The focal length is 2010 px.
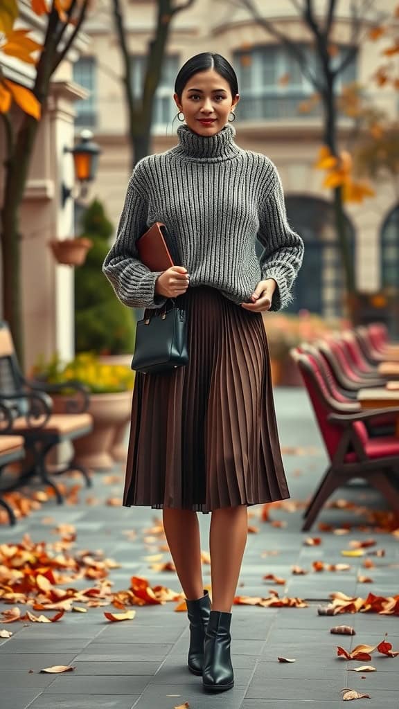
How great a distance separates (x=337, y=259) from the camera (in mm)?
51591

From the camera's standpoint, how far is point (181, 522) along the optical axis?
7.05m

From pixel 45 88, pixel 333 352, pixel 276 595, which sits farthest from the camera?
pixel 333 352

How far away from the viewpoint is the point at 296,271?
7.24 metres

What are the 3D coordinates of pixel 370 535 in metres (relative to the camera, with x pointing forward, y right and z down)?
(11.70, 1.00, 1.06)

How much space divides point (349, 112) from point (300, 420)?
59.5ft

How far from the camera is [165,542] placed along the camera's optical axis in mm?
11679

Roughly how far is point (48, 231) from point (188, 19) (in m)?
37.2

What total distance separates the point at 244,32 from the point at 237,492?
153 feet

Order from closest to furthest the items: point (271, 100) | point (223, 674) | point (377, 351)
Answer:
point (223, 674) → point (377, 351) → point (271, 100)

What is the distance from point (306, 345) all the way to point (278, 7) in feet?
129

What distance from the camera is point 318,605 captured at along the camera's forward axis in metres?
8.81

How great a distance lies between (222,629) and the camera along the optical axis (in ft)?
22.1

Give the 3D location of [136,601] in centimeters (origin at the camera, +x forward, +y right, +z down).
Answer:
(896, -28, 110)

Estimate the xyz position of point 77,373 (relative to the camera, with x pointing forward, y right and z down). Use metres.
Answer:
(16.64, -1.01, 0.16)

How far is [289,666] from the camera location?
23.6 ft

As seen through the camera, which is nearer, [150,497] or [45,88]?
[150,497]

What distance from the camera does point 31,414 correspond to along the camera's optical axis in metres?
14.5

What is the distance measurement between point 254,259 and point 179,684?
1.52 meters

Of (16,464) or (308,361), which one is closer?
(308,361)

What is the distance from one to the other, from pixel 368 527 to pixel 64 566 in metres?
2.60

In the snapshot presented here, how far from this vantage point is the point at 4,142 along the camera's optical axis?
55.7 feet

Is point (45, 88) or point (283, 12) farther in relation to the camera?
point (283, 12)
